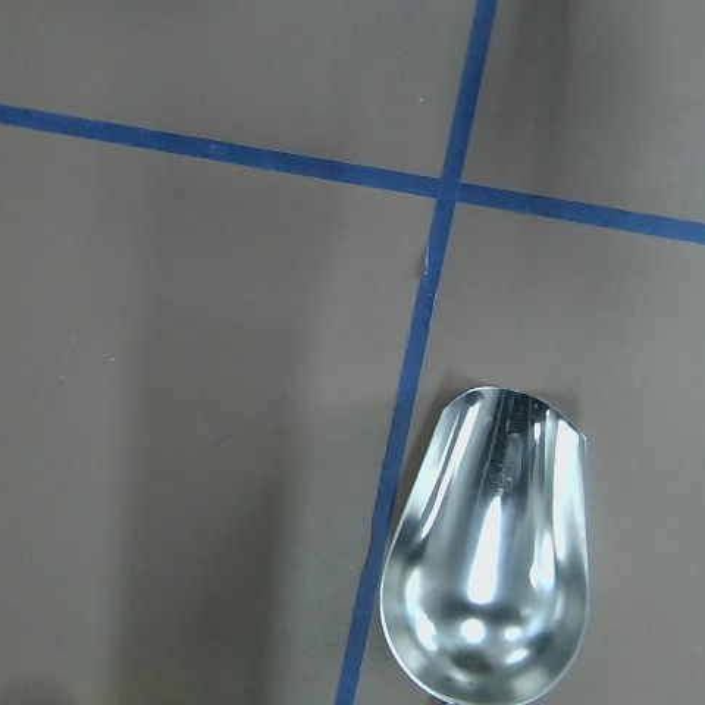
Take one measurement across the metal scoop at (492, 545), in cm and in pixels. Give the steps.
True size ~ 9.6 cm
Endpoints: (391, 545), (586, 545)
Apparent size = 586 - 391 = 195 px
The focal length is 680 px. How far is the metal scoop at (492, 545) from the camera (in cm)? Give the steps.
Depth = focal length * true size / apparent size = 680 * 9.6 / 195 = 33.5 cm
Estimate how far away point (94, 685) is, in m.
0.38
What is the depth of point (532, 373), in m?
0.35
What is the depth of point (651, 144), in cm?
33.5
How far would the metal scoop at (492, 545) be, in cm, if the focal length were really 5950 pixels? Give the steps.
Depth = focal length * true size / apparent size = 5950 * 9.6 / 195 = 292.9 cm
